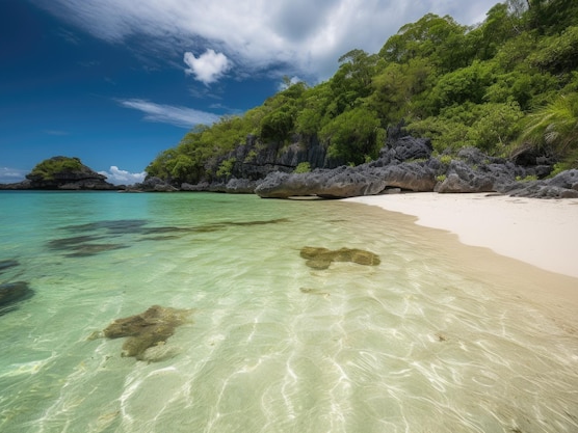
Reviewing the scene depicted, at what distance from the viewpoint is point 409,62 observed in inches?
1134

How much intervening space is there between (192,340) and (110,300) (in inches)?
59.6

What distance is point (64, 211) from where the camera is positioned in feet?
46.0

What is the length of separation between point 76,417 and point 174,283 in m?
2.08

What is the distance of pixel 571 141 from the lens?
35.4 feet

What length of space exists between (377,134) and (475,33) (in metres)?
13.2

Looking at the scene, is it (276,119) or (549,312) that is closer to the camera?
(549,312)

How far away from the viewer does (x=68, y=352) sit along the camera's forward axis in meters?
2.14

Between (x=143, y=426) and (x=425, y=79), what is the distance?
32815 mm

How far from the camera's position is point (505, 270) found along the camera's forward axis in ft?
12.0

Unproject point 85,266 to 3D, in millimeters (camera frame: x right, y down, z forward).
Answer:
(-3486, 853, 4358)

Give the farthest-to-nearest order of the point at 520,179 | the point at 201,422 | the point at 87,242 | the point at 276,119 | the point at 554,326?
the point at 276,119
the point at 520,179
the point at 87,242
the point at 554,326
the point at 201,422

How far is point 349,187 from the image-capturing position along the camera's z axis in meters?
18.5

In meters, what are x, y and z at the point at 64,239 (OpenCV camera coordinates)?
(-5.80, 0.59, 6.58)

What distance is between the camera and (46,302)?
10.0 ft

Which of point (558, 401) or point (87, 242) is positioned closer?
point (558, 401)

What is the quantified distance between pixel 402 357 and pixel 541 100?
23.5 meters

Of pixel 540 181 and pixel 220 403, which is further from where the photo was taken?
pixel 540 181

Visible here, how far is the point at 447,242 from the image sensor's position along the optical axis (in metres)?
5.36

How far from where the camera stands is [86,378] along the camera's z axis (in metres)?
1.84

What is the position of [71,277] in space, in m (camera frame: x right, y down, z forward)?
(-3.28, 0.92, 3.83)

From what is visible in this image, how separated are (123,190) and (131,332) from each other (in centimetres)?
6235

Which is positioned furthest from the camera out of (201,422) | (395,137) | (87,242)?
(395,137)
